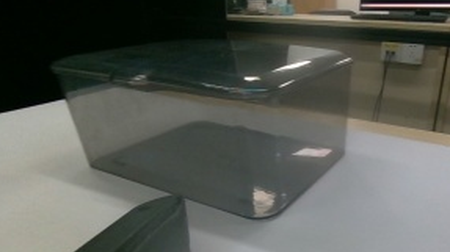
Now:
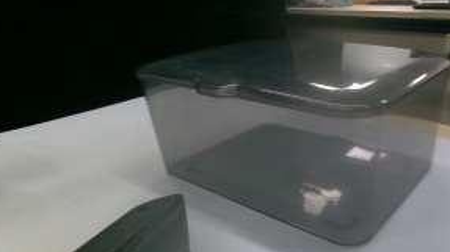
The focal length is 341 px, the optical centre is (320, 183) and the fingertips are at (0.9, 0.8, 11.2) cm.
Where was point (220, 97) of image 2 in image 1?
[135, 88]
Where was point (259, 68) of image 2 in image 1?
[173, 61]
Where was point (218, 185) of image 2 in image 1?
[142, 175]
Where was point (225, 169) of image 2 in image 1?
[146, 159]
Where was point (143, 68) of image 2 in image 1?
[59, 61]
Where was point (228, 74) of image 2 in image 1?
[141, 66]
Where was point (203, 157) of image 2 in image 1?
[128, 151]
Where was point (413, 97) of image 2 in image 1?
[316, 87]
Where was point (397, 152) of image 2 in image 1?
[309, 139]
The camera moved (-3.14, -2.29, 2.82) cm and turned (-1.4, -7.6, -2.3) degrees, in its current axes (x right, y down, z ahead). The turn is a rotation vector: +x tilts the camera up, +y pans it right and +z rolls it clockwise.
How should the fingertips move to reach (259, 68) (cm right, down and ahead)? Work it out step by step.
Same point in image 1: (173, 61)
Lens distortion: small
Without the rotation = (173, 61) rotated by (1.4, 7.6, 2.3) degrees = (228, 53)
Parallax in x = 228 - 259 = -31 px
Pixels from centre = 228 - 320 = -92 px
Depth = (focal length * move right - pixels from centre * move ahead) / parallax = (341 * (-3.14) - (-92) * 2.82) / (-31) = (-1070.74 - (-259.44)) / (-31) = -811.3 / (-31) = 26.2 cm
Right of the camera = (x - centre x) * depth / focal length = (259 - 320) * 26.2 / 341 = -4.7 cm
Down from the camera = (y - centre y) * depth / focal length = (68 - 183) * 26.2 / 341 = -8.8 cm
Offset = (right, down, depth) - fingertips = (-4.7, -8.8, 26.2) - (0.9, 0.8, 11.2) = (-5.6, -9.6, 15.0) cm
Between the fingers? no
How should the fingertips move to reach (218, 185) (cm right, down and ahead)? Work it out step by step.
Same point in image 1: (142, 175)
Lens distortion: small
Without the rotation = (142, 175) rotated by (1.4, 7.6, 2.3) degrees = (197, 161)
Parallax in y = 161 - 185 = -24 px
Pixels from centre = 161 - 183 = -22 px
Depth = (focal length * move down - pixels from centre * move ahead) / parallax = (341 * (-2.29) - (-22) * 2.82) / (-24) = (-780.89 - (-62.04)) / (-24) = -718.85 / (-24) = 30.0 cm
Right of the camera = (x - centre x) * depth / focal length = (218 - 320) * 30.0 / 341 = -9.0 cm
Down from the camera = (y - centre y) * depth / focal length = (185 - 183) * 30.0 / 341 = 0.2 cm
Offset = (right, down, depth) - fingertips = (-9.0, 0.2, 30.0) - (0.9, 0.8, 11.2) = (-9.9, -0.6, 18.8) cm
Between the fingers? no
